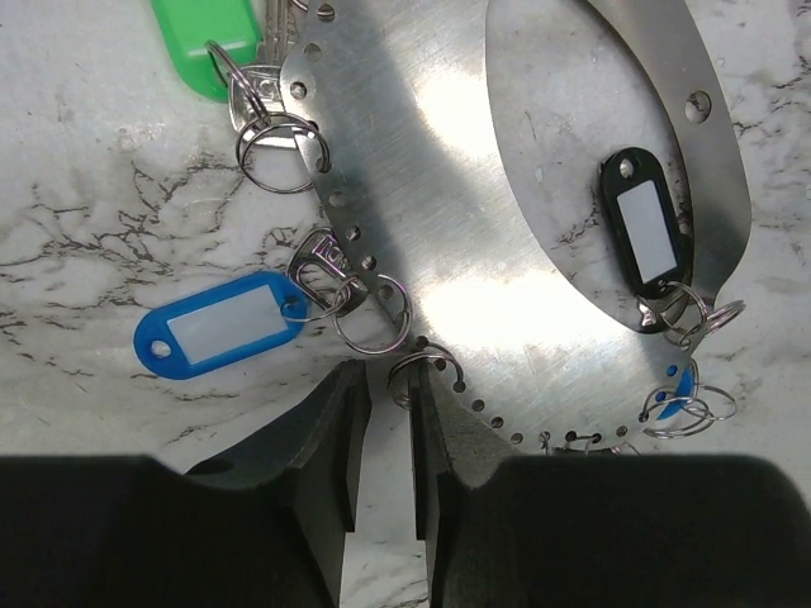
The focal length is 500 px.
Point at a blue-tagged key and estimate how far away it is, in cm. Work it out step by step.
Location: (193, 336)
Edge pixels: (138, 356), (304, 296)
Size in the image = sqrt((304 - 138)**2 + (356 - 296)**2) = 177 px
True size ~ 4.9 cm
Depth = focal length * true size / size in the image = 500 * 4.9 / 177 = 13.8 cm
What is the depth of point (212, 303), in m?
0.138
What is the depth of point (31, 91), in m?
0.119
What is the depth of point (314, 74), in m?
0.126
